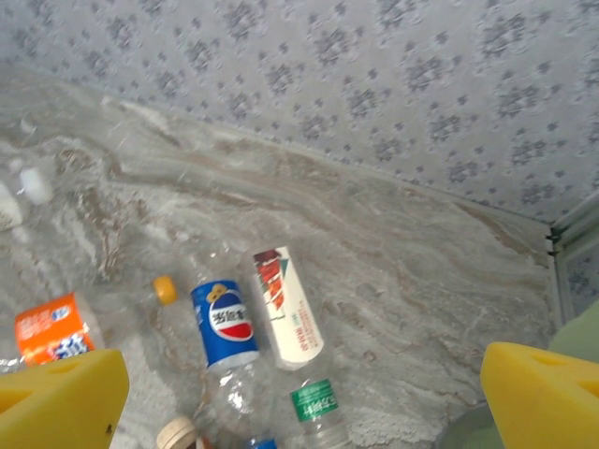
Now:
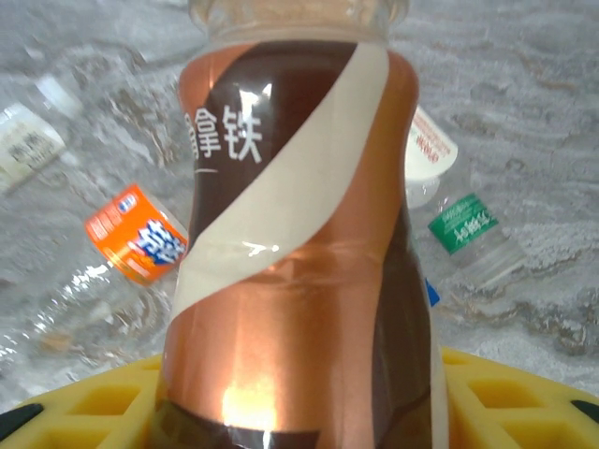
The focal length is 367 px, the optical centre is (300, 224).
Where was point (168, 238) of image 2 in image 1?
[84, 350]
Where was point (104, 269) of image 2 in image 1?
[14, 362]
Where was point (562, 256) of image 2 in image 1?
[379, 440]
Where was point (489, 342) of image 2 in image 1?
out of view
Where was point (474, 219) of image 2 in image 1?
[319, 402]
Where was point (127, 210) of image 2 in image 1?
[57, 319]
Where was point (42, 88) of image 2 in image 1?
[23, 175]
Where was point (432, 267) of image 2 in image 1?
[286, 424]
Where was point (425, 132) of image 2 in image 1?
[305, 325]
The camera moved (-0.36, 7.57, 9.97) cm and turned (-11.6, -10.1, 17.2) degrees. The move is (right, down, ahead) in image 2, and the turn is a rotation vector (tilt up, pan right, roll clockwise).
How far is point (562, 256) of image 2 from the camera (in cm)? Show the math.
In image 1: (379, 440)
Lens distortion: small
With the camera's turn undone = (379, 440) rotated by (11.6, 10.1, -17.2) degrees = (489, 320)
Shift in x = 489 - 562 = -73 px
Pixels from centre = 489 - 300 = 189 px
Depth = (focal length * move right - pixels from centre * move ahead) / shift = (367 * (-0.36) - 189 * 9.97) / (-73) = (-132.12 - 1884.33) / (-73) = -2016.45 / (-73) = 27.6 cm
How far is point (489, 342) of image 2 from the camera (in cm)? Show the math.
In image 1: out of view, so can't triangulate
Depth by eye ≈ 26.1 cm
